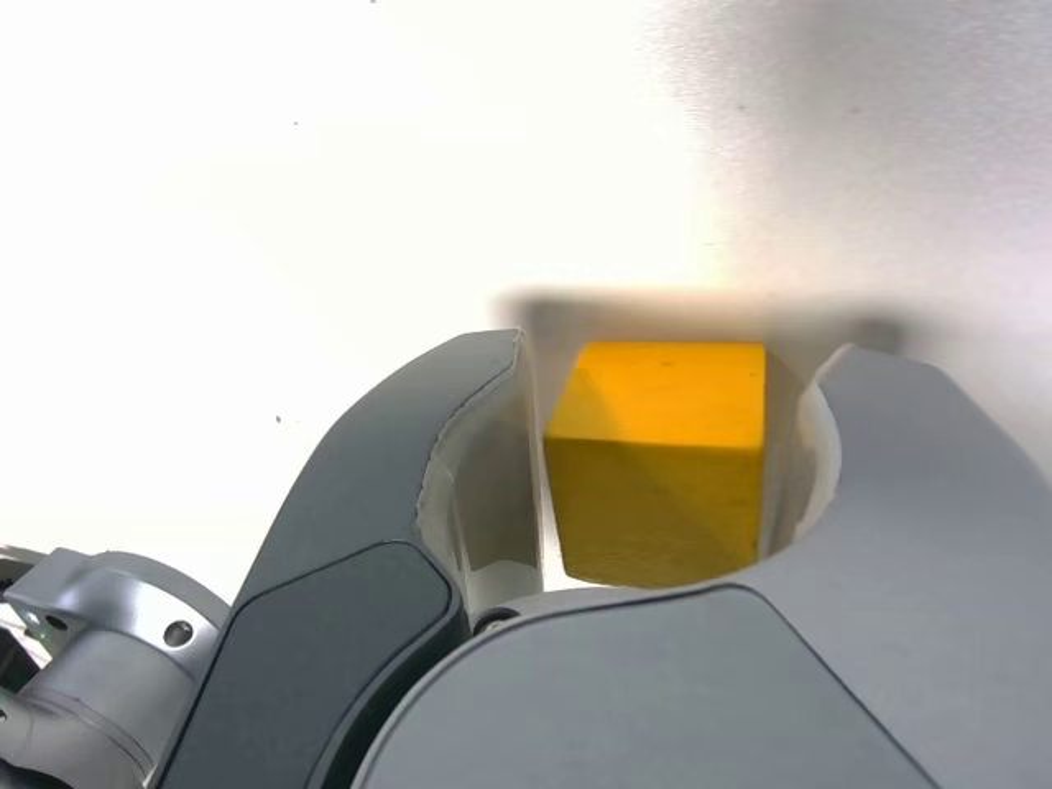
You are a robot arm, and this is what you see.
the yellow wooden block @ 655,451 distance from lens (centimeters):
11
